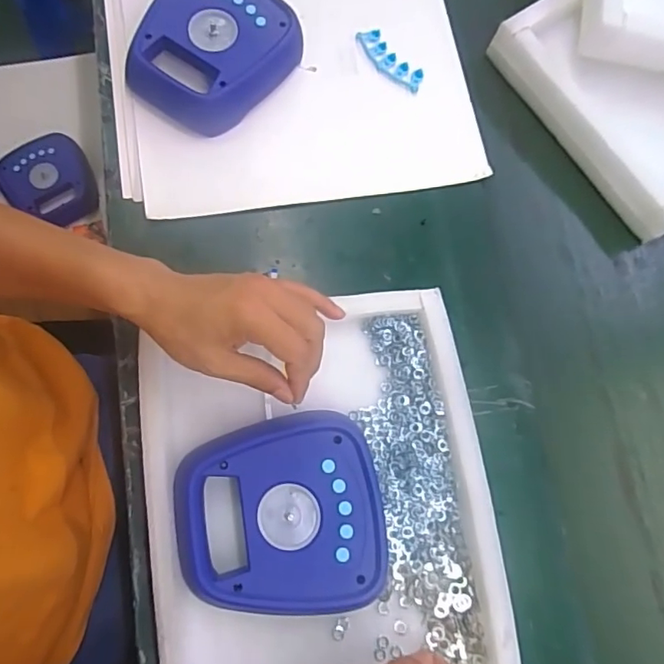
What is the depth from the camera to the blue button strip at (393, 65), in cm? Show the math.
Edges: (357, 32), (419, 89)
Real span parallel to the image plane ≈ 9.7 cm
Apparent span = √((419 - 357)² + (89 - 32)²) = 84 px
Focal length ≈ 520 px
Depth = focal length · real span / apparent span = 520 · 9.7 / 84 = 60.0 cm
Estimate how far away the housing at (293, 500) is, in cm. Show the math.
Edges: (174, 515), (384, 515)
Real span parallel to the image plane ≈ 18.1 cm
Apparent span = 384 - 174 = 210 px
Depth = focal length · real span / apparent span = 520 · 18.1 / 210 = 44.8 cm
